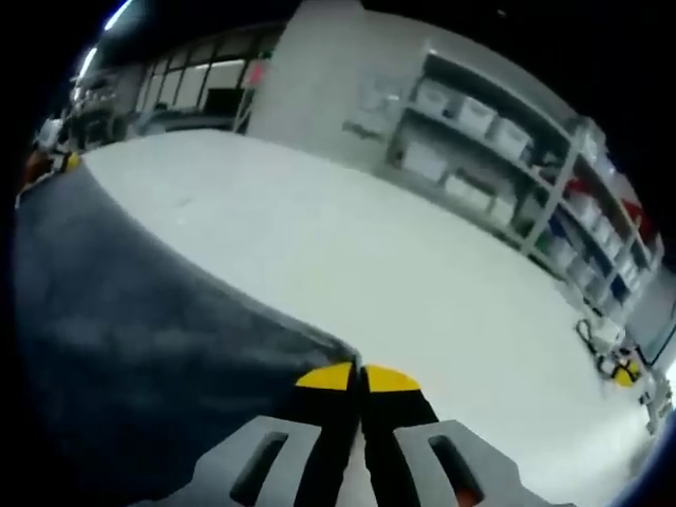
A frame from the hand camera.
Question: Is the surface at <421, 238> further away from the camera than the surface at <206, 204>? Write 1 for yes and 0 for no.
Answer: 1

Question: Is the surface at <439, 401> further away from the camera than the surface at <263, 117>? Write 1 for yes and 0 for no.
Answer: 0

Question: Is the surface at <539, 306> further away from the camera than the surface at <287, 248>? Write 1 for yes and 0 for no.
Answer: 1

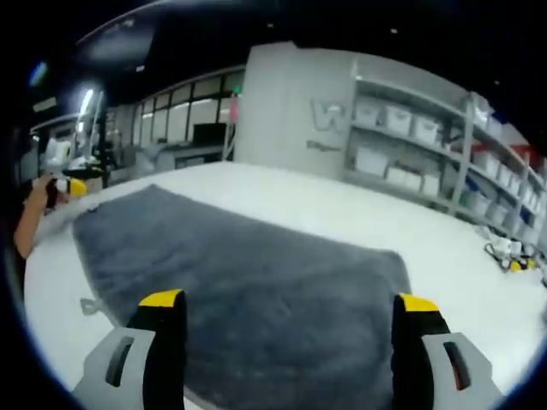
Question: Is the surface at <218, 137> further away from the camera than the surface at <347, 250>? Write 1 for yes and 0 for no.
Answer: 1

Question: Is the surface at <386, 239> further away from the camera than the surface at <237, 109>? Write 1 for yes and 0 for no.
Answer: 0

Question: Is the surface at <249, 129> further away from the camera than the surface at <207, 116>? Write 1 for yes and 0 for no.
Answer: 0

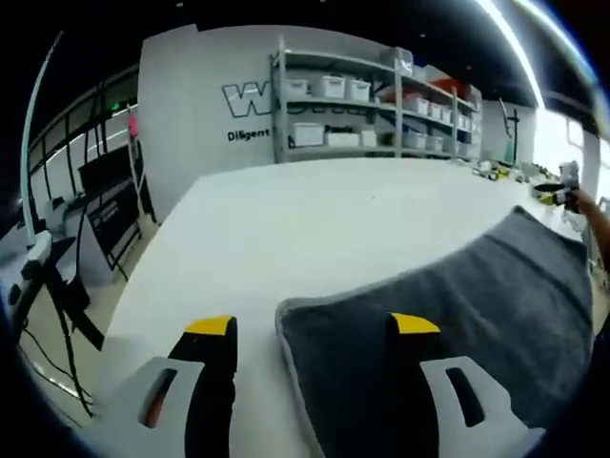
Question: Is the surface at <330, 128> further away from the camera than the surface at <344, 201>? Write 1 for yes and 0 for no.
Answer: 1

Question: Is the surface at <256, 114> further away from the camera than the surface at <315, 208>? Write 1 for yes and 0 for no.
Answer: 1

Question: Is the surface at <145, 289> further away from the camera than the surface at <403, 208>? Write 1 for yes and 0 for no.
Answer: 0

